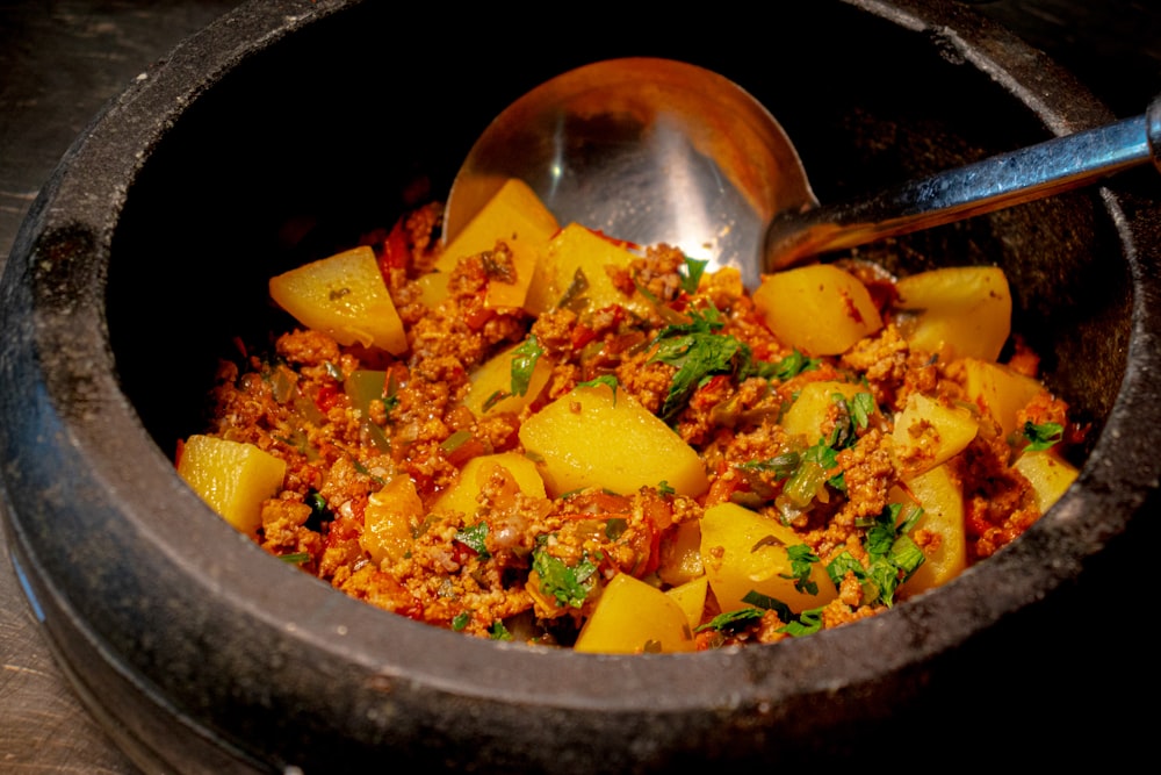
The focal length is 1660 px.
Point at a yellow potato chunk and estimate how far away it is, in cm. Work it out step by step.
Position in the image: (608, 445)
Endpoints: (520, 427), (704, 468)
Size in pixels = sqrt((704 - 520)**2 + (468 - 427)**2) = 189 px
Physical size ~ 4.2 cm
Distance = focal length * physical size / size in pixels = 1660 * 4.2 / 189 = 36.9 cm
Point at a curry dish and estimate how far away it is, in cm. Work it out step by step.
Position in the image: (629, 433)
Endpoints: (184, 440), (1075, 440)
Size in pixels = 1075 - 184 = 891 px
Physical size ~ 20.4 cm
Distance = focal length * physical size / size in pixels = 1660 * 20.4 / 891 = 38.0 cm
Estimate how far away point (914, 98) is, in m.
0.40
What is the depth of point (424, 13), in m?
0.40
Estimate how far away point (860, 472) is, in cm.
36.1
